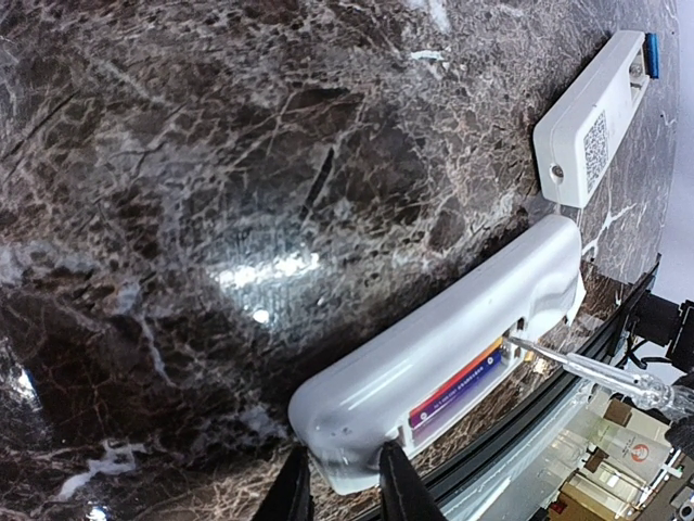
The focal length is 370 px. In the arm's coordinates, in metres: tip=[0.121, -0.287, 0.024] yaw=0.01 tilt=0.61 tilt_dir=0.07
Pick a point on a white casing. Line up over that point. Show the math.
White casing: at (352, 407)
Where the gripper would land: (346, 459)
Offset right in the picture ≈ 0.002 m
Offset up in the picture ≈ 0.020 m
Picture right, in the arm's axes = (cos(yaw), sin(yaw)) = (cos(0.01), sin(0.01)) = (1.000, 0.010)
Picture up, in the arm's axes = (-sin(yaw), cos(yaw)) = (-0.010, 1.000)
Move = offset right · picture right + offset up · picture up = 0.002 · (1.000, 0.010) + 0.020 · (-0.010, 1.000) = (0.002, 0.020) m
Target = tip + move = (0.121, -0.287) + (0.002, 0.020) = (0.123, -0.267) m
Distance to move = √(0.002² + 0.020²) = 0.02010 m
Already lined up (within 0.02 m)? 0.02010 ≥ 0.02, so no
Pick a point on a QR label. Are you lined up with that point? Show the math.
QR label: at (596, 138)
Where the gripper would land: (346, 459)
Offset right in the picture ≈ 0.119 m
Offset up in the picture ≈ 0.084 m
Picture right, in the arm's axes = (cos(yaw), sin(yaw)) = (cos(0.01), sin(0.01)) = (1.000, 0.010)
Picture up, in the arm's axes = (-sin(yaw), cos(yaw)) = (-0.010, 1.000)
Move = offset right · picture right + offset up · picture up = 0.119 · (1.000, 0.010) + 0.084 · (-0.010, 1.000) = (0.118, 0.085) m
Target = tip + move = (0.121, -0.287) + (0.118, 0.085) = (0.239, -0.202) m
Distance to move = √(0.118² + 0.085²) = 0.145 m
Lined up (within 0.02 m)? 0.145 ≥ 0.02, so no
